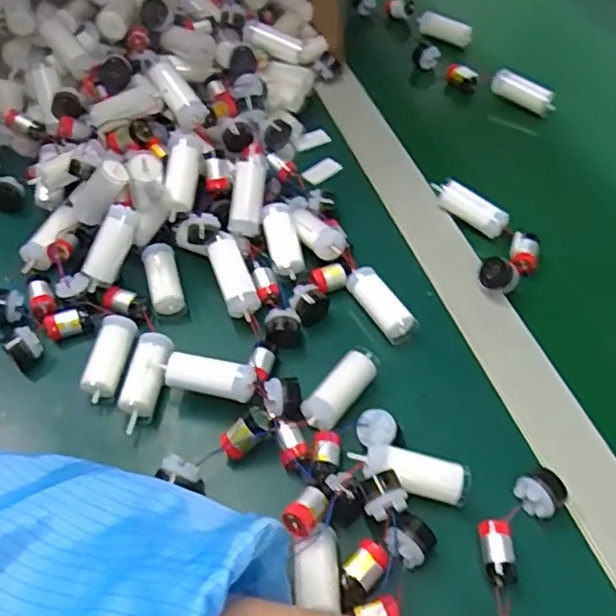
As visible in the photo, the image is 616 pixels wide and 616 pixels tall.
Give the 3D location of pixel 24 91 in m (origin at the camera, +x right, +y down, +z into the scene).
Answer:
(-0.224, -0.171, 0.501)

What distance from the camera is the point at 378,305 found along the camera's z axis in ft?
1.29

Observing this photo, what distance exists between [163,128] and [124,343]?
164 millimetres

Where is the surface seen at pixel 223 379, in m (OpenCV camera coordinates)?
(-0.047, 0.039, 0.350)

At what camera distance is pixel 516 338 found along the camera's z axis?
1.321 feet

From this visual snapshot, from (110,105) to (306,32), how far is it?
22.7cm

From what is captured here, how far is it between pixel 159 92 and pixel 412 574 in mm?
331

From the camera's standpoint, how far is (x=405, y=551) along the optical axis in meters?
0.31

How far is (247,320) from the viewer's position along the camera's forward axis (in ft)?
1.32

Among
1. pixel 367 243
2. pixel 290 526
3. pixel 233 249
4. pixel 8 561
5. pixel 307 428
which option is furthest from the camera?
pixel 367 243

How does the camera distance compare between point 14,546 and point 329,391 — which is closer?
point 14,546

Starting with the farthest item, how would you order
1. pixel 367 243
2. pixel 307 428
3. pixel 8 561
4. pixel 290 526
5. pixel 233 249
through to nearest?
pixel 367 243
pixel 233 249
pixel 307 428
pixel 290 526
pixel 8 561

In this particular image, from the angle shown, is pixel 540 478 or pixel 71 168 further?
pixel 71 168

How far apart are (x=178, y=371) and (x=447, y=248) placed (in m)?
0.21

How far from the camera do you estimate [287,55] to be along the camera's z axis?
527 millimetres

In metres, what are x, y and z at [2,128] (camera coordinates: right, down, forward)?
(-0.238, -0.140, 0.496)

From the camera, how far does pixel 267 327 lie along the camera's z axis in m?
0.39

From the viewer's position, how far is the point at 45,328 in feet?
1.31

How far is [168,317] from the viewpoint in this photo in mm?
410

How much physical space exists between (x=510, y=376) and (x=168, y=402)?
209 millimetres

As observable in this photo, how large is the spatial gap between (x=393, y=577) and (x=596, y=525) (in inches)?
4.40

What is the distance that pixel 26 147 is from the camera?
504 mm

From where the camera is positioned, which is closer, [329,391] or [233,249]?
[329,391]
